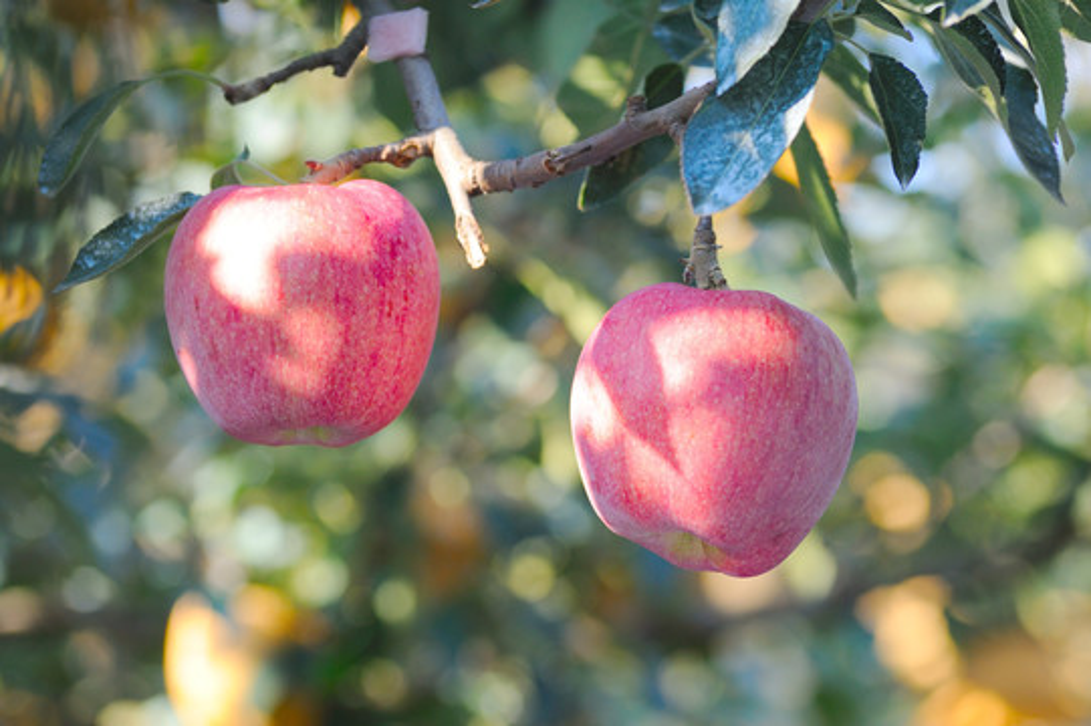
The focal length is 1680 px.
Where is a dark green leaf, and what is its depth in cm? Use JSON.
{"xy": [753, 119], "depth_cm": 44.2}
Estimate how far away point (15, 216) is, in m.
0.699
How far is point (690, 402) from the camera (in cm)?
47.8
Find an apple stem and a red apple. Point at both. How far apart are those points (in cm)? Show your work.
Apple stem: at (704, 259), depth ≈ 51.5 cm
Red apple: at (712, 424), depth ≈ 47.6 cm
Offset in the image plane ≈ 4.9 cm
Depth offset = 51.5 − 47.6 = 3.9 cm
Distance = √(offset in the image plane² + depth offset²) = √(4.9² + 3.9²) = 6.3 cm
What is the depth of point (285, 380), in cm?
49.9
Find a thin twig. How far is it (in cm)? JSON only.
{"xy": [537, 160], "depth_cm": 47.7}
